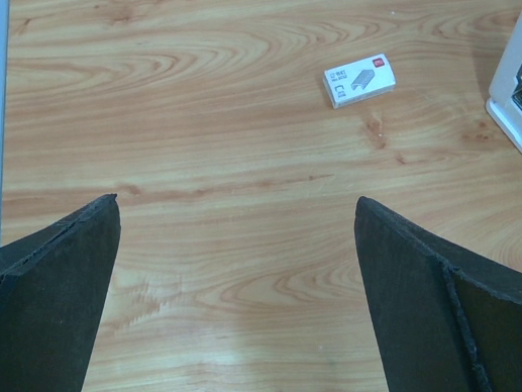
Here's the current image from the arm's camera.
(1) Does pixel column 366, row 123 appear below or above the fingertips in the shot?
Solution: Above
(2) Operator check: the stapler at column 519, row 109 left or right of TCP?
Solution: Right
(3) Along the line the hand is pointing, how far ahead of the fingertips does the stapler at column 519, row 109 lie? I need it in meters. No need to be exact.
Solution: 0.16 metres
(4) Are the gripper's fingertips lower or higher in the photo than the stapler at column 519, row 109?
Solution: Lower
